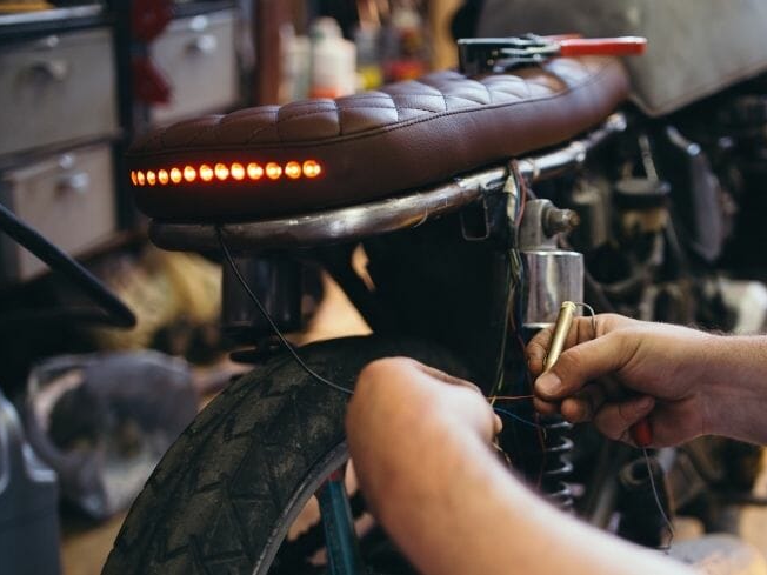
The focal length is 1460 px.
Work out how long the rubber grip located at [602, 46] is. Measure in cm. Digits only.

10

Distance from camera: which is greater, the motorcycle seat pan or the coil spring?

coil spring

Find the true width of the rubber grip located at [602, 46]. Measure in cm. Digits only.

2

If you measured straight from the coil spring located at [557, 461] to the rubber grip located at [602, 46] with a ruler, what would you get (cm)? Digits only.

49

